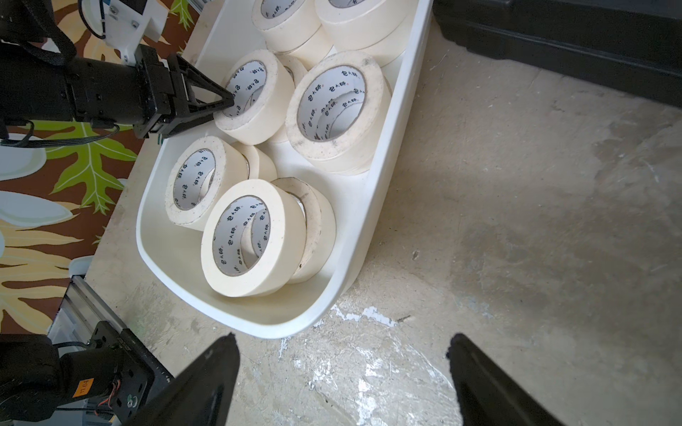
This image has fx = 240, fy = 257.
Q: Relative move from jaws to the larger-looking roll at (356, 22) (millimetres)? Roughly is fine.
A: 16 mm to the right, 145 mm up, 262 mm forward.
Q: How much lateral travel brings the tool tip in line with the tape roll at (337, 110) (millimetres)? Roughly is fine.
A: 5 mm to the left.
Q: How far is the tape roll at (337, 110) in front of your fingers, counting only the direction they point (millimetres)? Roughly is fine.
A: 285 mm.
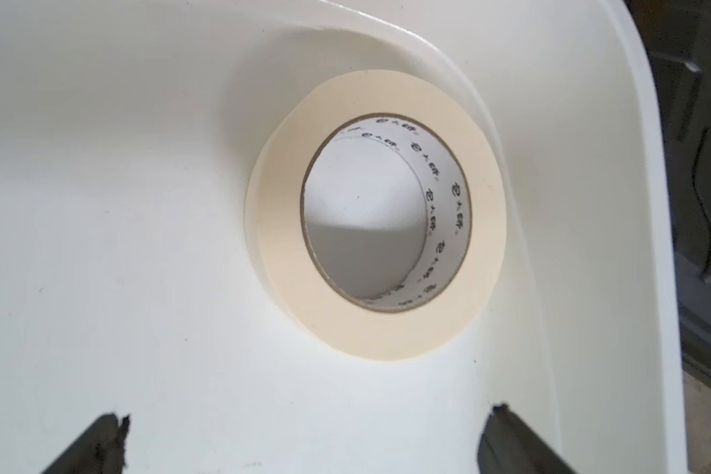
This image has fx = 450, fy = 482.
Q: Relative move from jaws to the art tape roll at (387, 109) (millimetres)? Roughly is fine.
A: 33 mm to the right, 26 mm up, 130 mm forward.
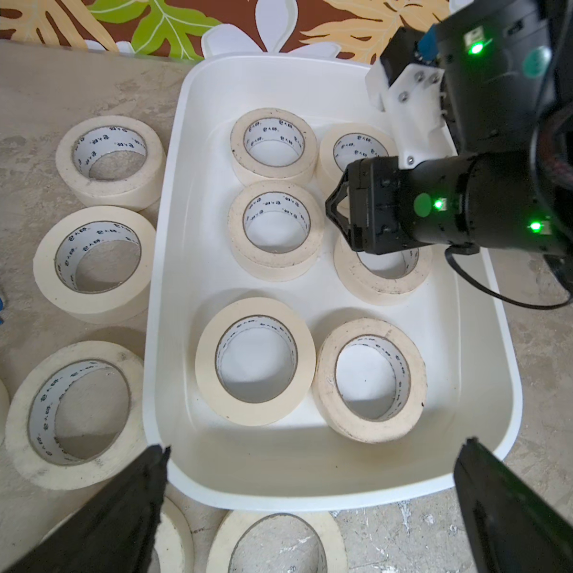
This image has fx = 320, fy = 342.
Q: Relative move from jaws to the top roll at (270, 124) (millimetres)? Roughly is fine.
A: 66 mm to the left, 69 mm up, 421 mm forward.
